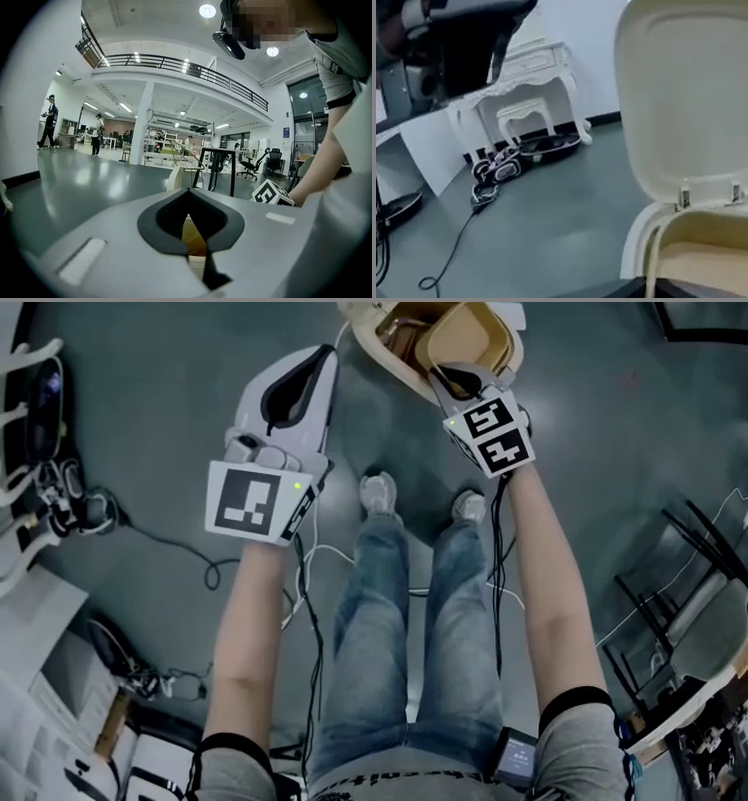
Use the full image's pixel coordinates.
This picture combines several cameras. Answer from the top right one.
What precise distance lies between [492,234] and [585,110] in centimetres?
129.3

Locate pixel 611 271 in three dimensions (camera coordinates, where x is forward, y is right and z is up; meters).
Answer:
(0.533, 0.127, -0.375)

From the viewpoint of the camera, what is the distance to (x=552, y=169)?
1340 mm

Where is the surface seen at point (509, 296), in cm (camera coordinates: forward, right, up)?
(59.7, -21.4, -46.8)

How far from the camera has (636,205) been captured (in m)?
0.756

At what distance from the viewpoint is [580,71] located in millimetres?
1749

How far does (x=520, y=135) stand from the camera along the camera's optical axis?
200.9 centimetres

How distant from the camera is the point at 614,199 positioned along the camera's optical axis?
0.847m

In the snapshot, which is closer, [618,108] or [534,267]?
[534,267]

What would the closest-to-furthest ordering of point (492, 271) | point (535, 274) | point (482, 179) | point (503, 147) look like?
point (535, 274) < point (492, 271) < point (482, 179) < point (503, 147)

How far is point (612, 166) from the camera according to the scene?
1.114 metres

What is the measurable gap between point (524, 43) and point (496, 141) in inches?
35.57

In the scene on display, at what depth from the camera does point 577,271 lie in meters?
0.586

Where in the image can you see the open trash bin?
(708, 77)

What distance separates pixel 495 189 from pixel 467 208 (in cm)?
21.1

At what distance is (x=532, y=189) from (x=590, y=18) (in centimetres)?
143.6

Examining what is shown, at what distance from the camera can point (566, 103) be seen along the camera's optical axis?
1849mm

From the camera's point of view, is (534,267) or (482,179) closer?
(534,267)
